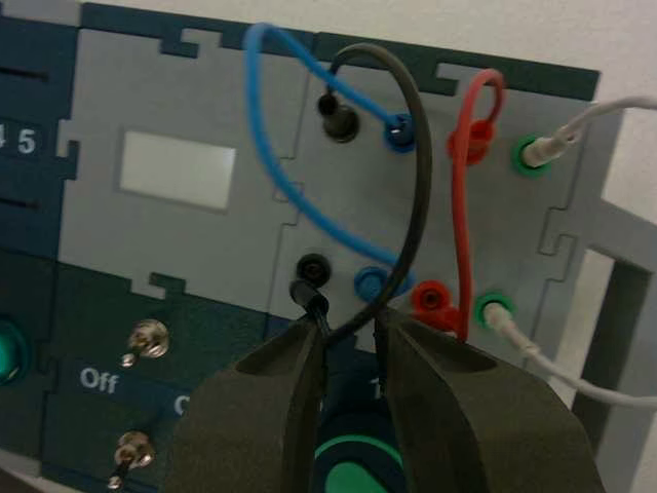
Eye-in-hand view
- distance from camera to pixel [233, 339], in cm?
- About 18.0 centimetres.
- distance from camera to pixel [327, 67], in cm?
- About 16.0 centimetres.
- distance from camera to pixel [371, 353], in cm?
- About 17.0 centimetres.
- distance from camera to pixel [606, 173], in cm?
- About 14.7 centimetres.
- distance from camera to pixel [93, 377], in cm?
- About 19.5 centimetres.
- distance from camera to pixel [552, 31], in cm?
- About 22.2 centimetres.
